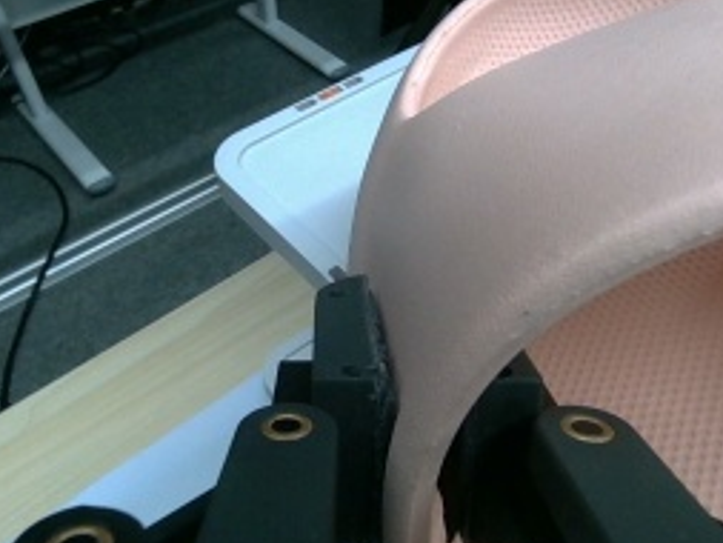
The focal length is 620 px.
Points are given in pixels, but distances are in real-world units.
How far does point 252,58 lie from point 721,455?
188.2cm

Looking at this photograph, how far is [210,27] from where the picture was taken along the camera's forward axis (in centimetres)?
196.9

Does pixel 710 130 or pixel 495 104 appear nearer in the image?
pixel 710 130

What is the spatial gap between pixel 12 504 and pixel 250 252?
3.378ft

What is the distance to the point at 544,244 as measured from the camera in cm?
7.2

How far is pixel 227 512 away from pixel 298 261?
161mm

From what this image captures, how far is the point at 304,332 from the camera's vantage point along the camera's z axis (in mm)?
389

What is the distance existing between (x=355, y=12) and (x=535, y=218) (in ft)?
7.030

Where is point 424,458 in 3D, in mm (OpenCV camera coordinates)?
(8, 23, 75)

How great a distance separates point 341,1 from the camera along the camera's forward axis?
6.863 ft

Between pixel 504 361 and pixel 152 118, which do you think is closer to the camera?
pixel 504 361

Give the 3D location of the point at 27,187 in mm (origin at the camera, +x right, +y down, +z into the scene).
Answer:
(-817, -206, 1490)

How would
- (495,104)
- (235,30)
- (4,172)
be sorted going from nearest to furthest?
(495,104)
(4,172)
(235,30)

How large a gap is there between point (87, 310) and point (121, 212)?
27.6cm

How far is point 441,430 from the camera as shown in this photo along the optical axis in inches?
2.95

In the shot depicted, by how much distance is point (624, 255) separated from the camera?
6.7 cm

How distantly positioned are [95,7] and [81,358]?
4.258ft

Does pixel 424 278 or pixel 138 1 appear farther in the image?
pixel 138 1

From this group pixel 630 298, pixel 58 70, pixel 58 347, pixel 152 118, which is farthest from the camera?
pixel 58 70

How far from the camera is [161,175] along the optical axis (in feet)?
4.977

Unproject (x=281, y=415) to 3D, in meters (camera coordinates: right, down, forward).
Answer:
(-0.010, 0.018, 0.075)

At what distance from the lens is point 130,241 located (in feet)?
4.529

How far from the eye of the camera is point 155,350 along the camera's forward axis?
416mm
